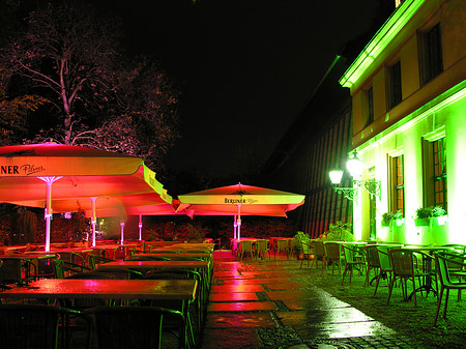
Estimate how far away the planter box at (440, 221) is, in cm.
937.5
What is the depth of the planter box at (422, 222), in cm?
1013.3
